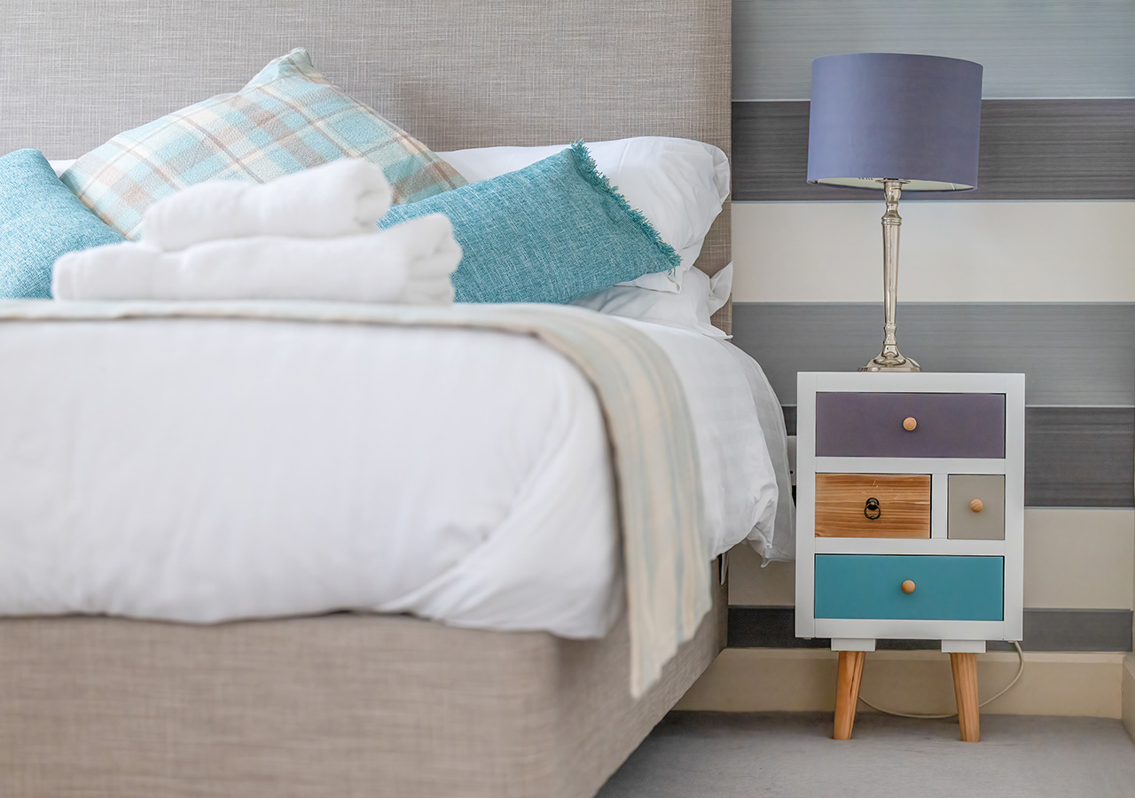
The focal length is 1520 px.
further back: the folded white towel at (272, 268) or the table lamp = The table lamp
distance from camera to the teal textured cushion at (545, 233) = 2.10 m
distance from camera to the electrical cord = 2.44 m
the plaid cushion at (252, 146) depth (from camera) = 2.27 m
